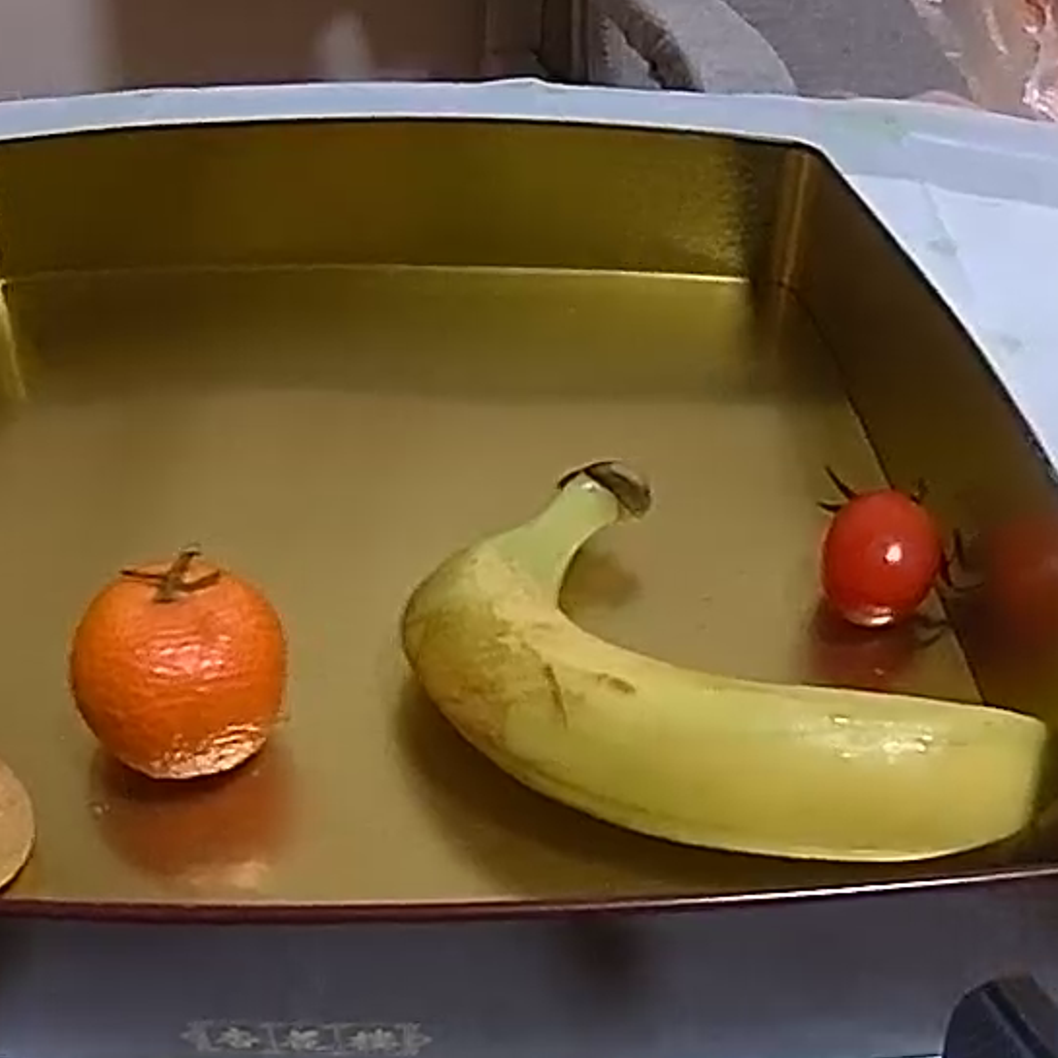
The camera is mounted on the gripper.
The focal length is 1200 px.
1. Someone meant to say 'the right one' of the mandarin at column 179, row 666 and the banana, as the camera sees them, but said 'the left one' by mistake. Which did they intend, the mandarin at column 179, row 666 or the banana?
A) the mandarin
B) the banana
B) the banana
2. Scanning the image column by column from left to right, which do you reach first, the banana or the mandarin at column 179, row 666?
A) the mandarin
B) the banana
A) the mandarin
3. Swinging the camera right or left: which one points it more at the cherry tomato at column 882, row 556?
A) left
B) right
B) right
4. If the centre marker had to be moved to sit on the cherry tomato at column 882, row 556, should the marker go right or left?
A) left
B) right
B) right
